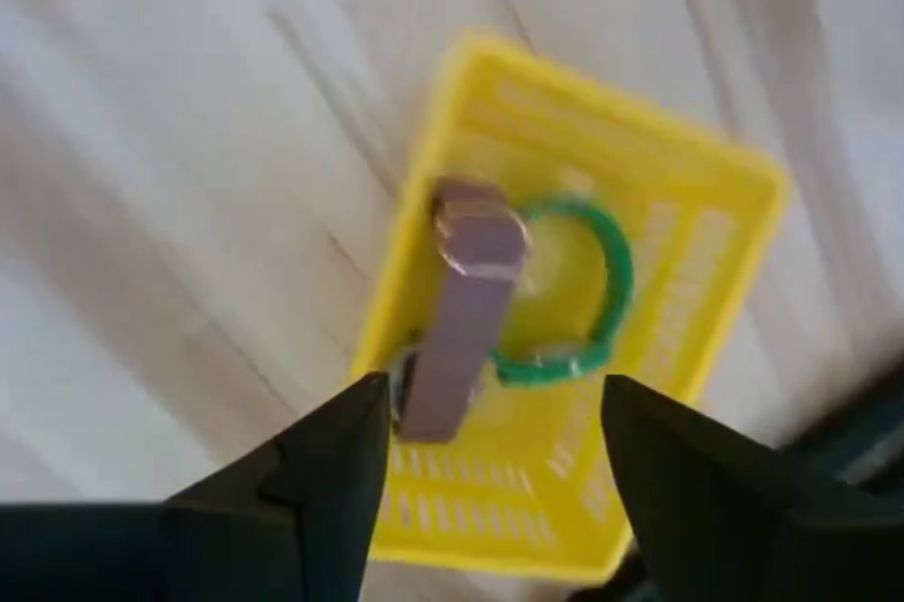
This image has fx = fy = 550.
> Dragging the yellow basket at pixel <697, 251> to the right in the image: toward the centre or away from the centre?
away from the centre
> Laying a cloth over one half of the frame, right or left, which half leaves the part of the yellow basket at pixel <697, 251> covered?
right
